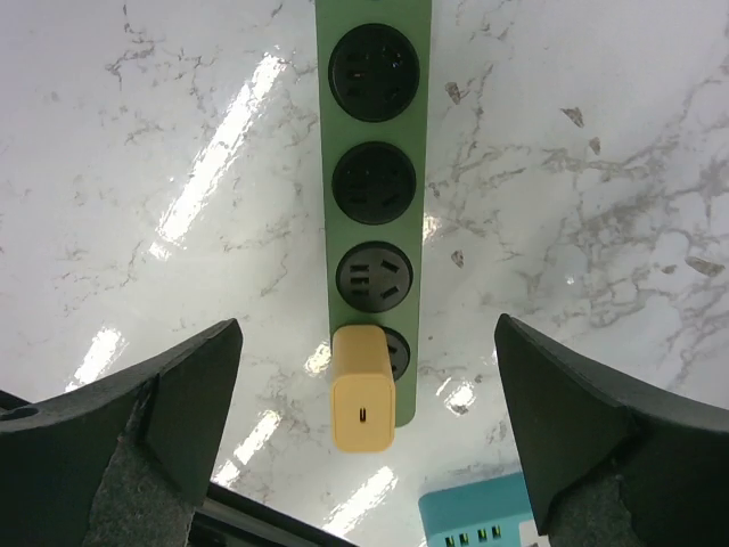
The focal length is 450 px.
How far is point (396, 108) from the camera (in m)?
0.184
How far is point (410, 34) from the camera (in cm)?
17.6
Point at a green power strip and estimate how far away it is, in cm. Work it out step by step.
Pixel: (403, 131)
Edges: (325, 213), (423, 213)
Size in pixels = 423 - 325 = 98 px
Actual size ≈ 4.5 cm
Distance from the camera = focal length · actual size / size in pixels = 450 · 4.5 / 98 = 20.7 cm
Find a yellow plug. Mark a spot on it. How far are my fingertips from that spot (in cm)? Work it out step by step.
Where the fingertips would meet: pixel (365, 331), depth ≈ 14.9 cm
Yellow plug: pixel (362, 386), depth ≈ 18.5 cm
Ahead = object depth - fingertip depth = 18.5 - 14.9 = 3.6 cm
Right of the fingertips ≈ -0.2 cm
Down from the fingertips ≈ 2.8 cm
Distance = √(ahead² + right² + down²) = √(3.6² + (-0.2)² + 2.8²) = 4.6 cm
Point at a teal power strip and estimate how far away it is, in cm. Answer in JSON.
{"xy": [480, 513], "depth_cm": 29.2}
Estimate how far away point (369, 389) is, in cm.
18.6
